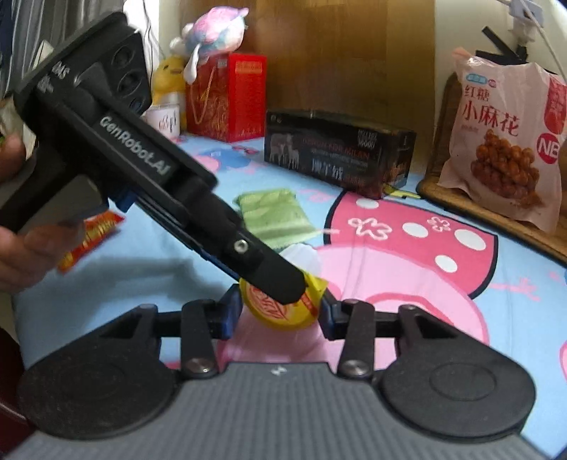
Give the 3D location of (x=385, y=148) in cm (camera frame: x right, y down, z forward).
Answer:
(12.2, -9.1, 27.4)

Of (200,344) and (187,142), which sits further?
(187,142)

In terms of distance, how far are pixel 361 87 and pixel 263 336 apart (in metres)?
0.466

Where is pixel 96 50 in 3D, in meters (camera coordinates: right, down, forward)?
(-0.096, -0.095, 0.091)

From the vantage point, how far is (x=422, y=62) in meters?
0.331

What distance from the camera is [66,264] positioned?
19.0 centimetres

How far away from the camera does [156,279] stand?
18.7 cm

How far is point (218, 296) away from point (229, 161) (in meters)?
0.290

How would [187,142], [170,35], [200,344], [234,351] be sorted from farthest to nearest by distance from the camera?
[170,35], [187,142], [234,351], [200,344]

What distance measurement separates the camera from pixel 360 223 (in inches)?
9.99

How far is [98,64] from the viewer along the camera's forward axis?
96mm

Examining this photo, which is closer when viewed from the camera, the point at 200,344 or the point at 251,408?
the point at 251,408

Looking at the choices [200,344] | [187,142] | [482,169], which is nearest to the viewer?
[200,344]

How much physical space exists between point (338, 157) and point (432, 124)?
9.13 inches

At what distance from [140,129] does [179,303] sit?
12.7 cm

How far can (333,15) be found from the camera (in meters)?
0.382

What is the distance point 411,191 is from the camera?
1.132 ft

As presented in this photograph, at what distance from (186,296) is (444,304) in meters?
0.184

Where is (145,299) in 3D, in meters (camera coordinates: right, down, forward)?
(-0.095, 0.051, 0.170)

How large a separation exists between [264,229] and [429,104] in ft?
1.268

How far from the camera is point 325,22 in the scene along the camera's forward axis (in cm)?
40.0

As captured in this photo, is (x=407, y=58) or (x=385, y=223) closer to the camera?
(x=385, y=223)

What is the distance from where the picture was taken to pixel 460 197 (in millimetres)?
306
